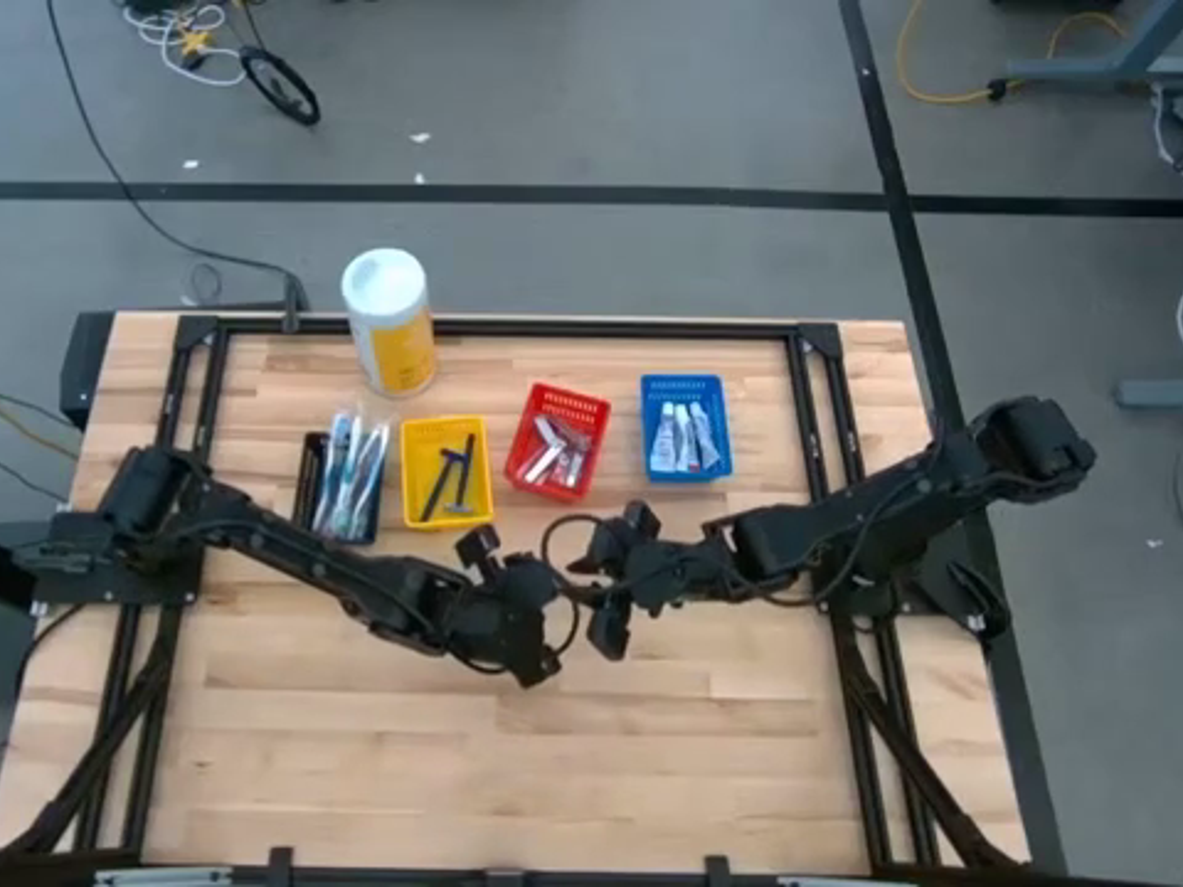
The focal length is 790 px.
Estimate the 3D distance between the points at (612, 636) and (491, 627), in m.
0.168
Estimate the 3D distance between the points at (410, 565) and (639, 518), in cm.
28.8
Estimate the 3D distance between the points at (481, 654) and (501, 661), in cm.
2.2
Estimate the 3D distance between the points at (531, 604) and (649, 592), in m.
0.128
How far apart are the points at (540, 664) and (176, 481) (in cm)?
40.7
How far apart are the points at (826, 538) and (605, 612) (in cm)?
23.2
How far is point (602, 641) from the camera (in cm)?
80.9
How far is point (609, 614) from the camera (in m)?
0.821
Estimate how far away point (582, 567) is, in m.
0.932
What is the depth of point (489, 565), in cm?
88.2
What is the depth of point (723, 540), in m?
0.763
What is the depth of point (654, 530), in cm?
90.7
